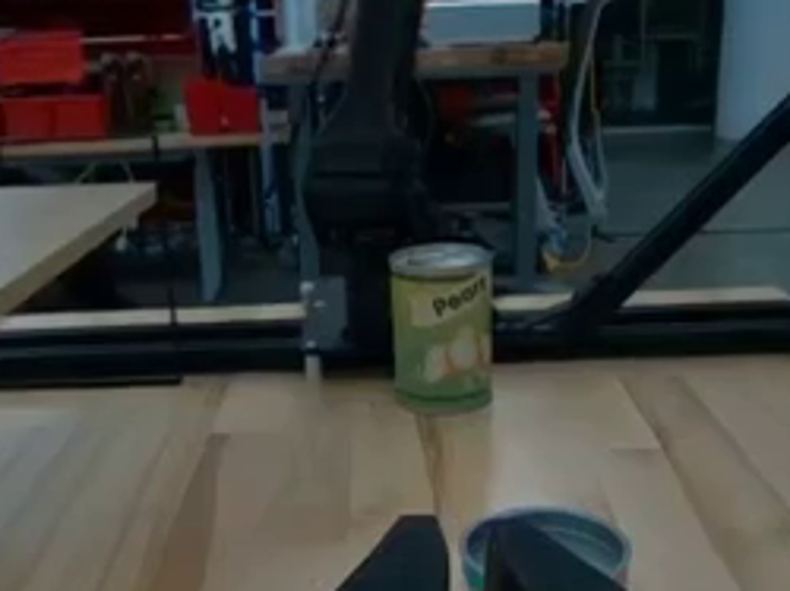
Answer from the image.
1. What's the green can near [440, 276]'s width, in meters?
0.064 m
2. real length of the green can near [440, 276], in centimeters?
10.9 cm
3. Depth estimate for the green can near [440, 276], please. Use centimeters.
64.4 cm
